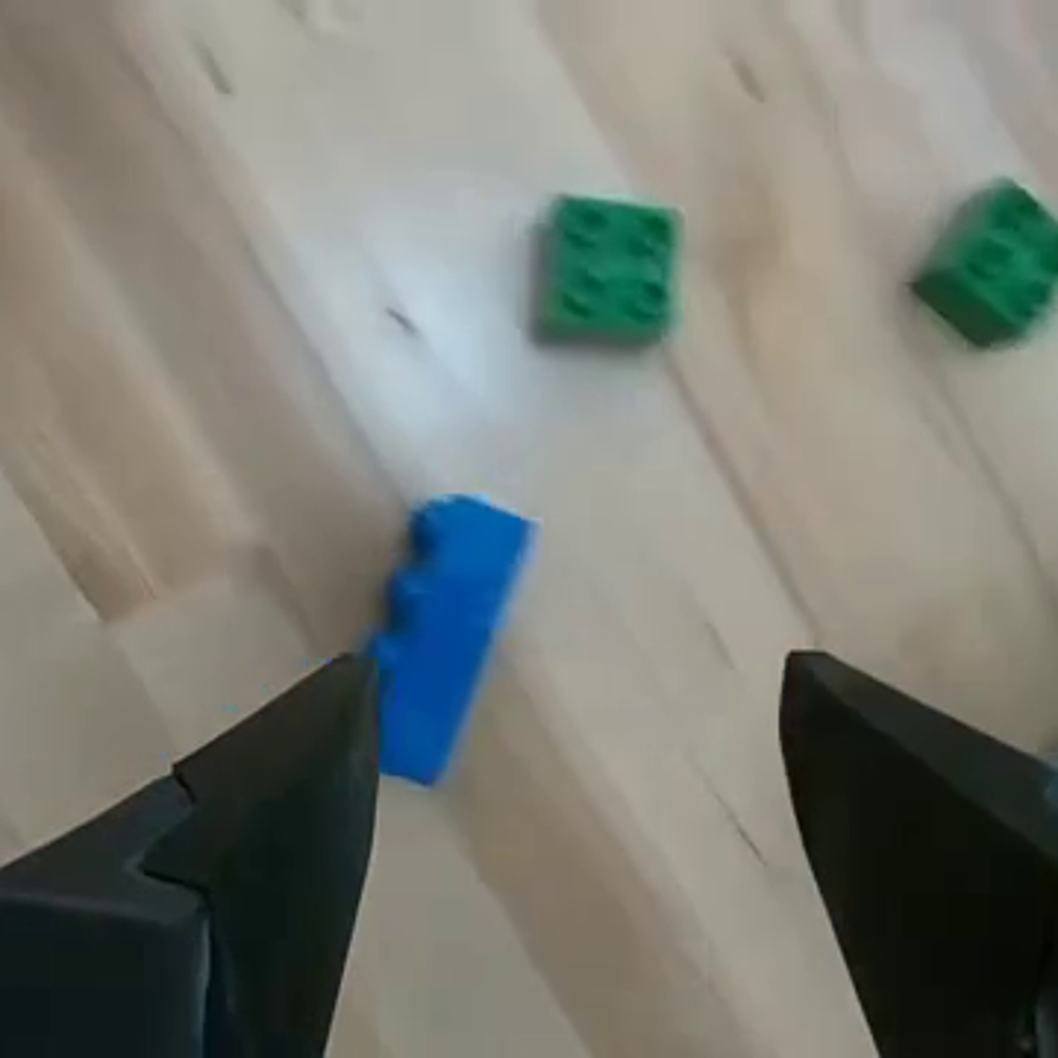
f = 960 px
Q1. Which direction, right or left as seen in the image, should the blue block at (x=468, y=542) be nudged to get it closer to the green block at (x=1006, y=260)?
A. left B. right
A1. B

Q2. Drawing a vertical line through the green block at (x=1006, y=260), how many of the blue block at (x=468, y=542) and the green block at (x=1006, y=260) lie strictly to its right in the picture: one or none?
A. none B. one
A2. A

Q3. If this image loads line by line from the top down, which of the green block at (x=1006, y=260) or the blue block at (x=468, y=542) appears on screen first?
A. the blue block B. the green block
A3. B

